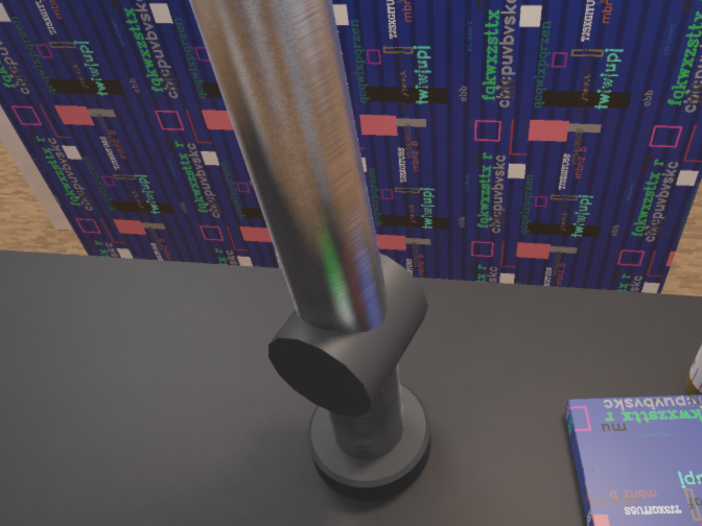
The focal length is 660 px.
> Tell me the distance between the camera and the point at (627, 446). Measure in millimeters. A rough figure will do.
~558 millimeters
> Distance from the point at (250, 505) to the point at (655, 523)? Measure in millimeters. A rough figure will do.
~343 millimeters
> Estimate the camera's range to the point at (630, 106). Measure in millimeters. A rough figure will do.
~868 millimeters
> What's the camera's distance to the point at (676, 460)? Measure in millimeters. A rough figure will do.
~544 millimeters
> Please identify which of the point at (250, 505) and the point at (348, 257) is nearest the camera.
The point at (348, 257)
> Please give distance of the point at (348, 257) from the point at (627, 446). Measure in millimeters. A rough figure will do.
~334 millimeters
> Which one is deeper in the image, the point at (20, 293) or the point at (655, 523)?
The point at (20, 293)
